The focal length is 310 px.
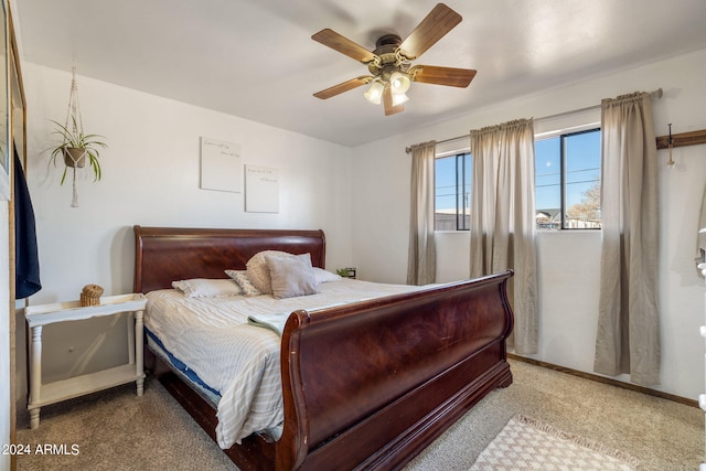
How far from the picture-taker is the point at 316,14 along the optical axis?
6.26 ft

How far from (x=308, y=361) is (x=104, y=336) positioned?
8.12 feet

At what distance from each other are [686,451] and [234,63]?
12.8 ft

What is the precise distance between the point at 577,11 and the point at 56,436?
13.5 feet

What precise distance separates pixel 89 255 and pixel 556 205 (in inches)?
167

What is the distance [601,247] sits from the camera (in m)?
2.67

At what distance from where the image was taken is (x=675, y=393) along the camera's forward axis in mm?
2379

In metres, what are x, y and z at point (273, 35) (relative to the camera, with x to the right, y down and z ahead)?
(-0.54, -1.34, 2.11)

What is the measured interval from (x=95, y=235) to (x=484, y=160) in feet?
12.3

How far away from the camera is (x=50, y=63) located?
8.00 feet

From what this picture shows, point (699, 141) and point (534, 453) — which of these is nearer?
point (534, 453)

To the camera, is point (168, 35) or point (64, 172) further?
point (64, 172)

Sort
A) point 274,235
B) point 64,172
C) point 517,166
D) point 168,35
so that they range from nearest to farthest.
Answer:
point 168,35
point 64,172
point 517,166
point 274,235

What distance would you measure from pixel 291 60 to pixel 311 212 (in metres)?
2.20

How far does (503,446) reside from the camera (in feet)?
6.09

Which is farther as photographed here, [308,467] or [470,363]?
[470,363]

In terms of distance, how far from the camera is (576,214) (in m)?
2.94

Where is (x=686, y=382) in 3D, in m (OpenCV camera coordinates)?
(2.48, 1.09, 2.34)

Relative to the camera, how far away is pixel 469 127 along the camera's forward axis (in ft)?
11.6

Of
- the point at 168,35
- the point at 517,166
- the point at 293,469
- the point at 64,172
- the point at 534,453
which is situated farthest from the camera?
the point at 517,166

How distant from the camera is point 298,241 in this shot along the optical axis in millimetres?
3965

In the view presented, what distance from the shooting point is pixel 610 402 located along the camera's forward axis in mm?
2375

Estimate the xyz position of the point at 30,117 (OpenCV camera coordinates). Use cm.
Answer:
(-249, -91, 243)
